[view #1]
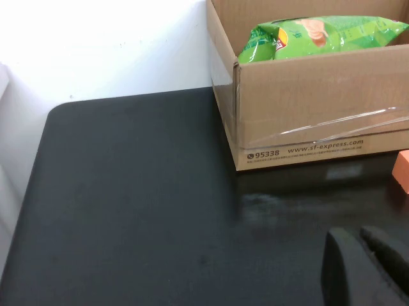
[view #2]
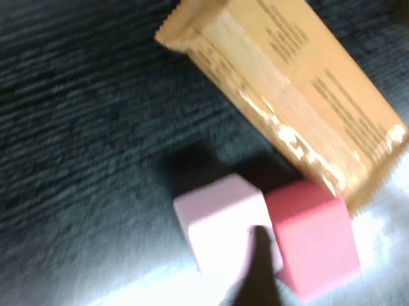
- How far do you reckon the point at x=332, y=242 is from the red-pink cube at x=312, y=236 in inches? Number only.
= 0.4
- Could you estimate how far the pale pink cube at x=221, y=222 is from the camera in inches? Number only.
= 6.5
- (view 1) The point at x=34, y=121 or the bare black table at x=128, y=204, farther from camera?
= point at x=34, y=121
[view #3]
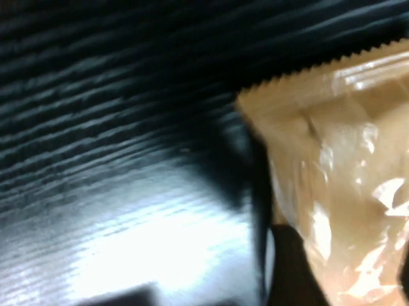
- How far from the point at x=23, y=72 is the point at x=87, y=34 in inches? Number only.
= 0.9
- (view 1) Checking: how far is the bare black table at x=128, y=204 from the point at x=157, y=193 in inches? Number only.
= 1.5
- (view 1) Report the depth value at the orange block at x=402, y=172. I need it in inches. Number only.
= 18.0
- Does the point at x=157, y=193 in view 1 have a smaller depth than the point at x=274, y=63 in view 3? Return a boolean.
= False
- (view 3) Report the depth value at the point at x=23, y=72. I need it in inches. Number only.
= 4.5
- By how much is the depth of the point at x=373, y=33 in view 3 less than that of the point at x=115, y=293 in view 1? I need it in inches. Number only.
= 9.7
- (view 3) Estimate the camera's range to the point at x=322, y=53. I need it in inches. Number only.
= 5.0
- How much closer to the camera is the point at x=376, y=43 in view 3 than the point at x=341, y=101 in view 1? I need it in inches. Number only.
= 12.1
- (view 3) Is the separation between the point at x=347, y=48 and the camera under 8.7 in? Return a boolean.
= True
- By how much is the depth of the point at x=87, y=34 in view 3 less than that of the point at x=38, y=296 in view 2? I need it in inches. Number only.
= 3.2
